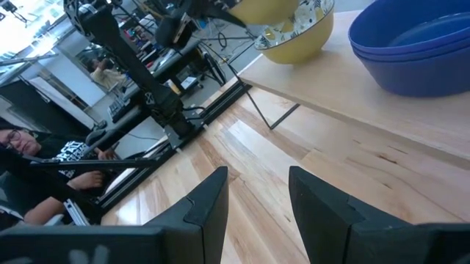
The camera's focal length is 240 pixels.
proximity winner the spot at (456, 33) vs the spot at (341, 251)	The spot at (341, 251).
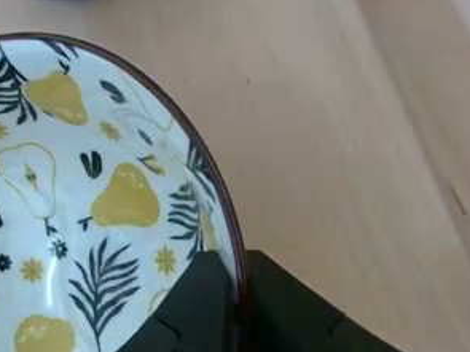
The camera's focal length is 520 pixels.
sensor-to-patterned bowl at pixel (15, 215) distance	14 cm.
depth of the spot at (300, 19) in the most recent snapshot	17 cm.
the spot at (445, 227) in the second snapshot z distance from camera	15 cm.
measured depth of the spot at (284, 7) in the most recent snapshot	18 cm.
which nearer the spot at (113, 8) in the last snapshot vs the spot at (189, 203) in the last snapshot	The spot at (189, 203) in the last snapshot.
